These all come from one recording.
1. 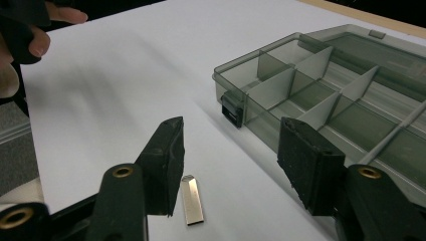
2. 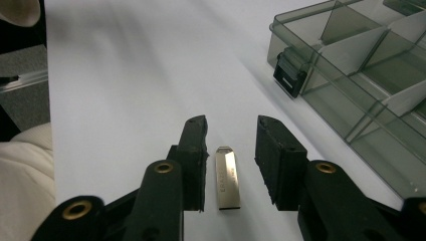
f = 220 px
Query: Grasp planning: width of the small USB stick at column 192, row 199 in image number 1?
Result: 0.013 m
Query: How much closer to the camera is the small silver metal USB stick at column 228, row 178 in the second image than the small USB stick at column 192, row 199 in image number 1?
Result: 0.039 m
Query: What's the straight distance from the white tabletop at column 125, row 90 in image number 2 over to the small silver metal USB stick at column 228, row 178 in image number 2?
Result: 0.111 m
